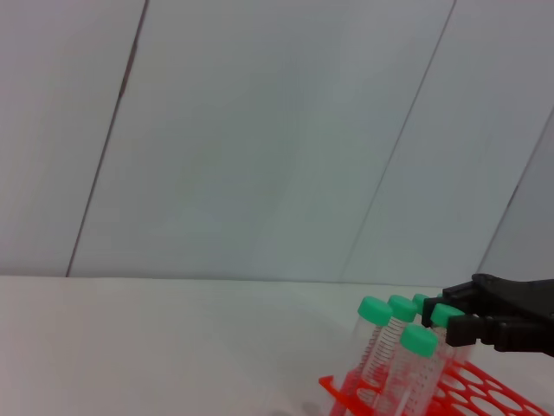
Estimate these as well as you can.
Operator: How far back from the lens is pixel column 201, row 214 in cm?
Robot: about 57.3 centimeters
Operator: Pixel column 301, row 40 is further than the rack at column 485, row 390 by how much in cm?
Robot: about 12.5 centimeters
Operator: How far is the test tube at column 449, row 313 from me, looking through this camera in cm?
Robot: about 34.5 centimeters
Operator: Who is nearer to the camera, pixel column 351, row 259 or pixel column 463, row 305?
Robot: pixel column 463, row 305
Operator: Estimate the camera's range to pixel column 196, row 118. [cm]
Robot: about 52.6 centimeters
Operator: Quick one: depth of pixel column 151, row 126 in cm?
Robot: about 50.0 centimeters
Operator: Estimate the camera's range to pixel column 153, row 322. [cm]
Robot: about 46.6 centimeters
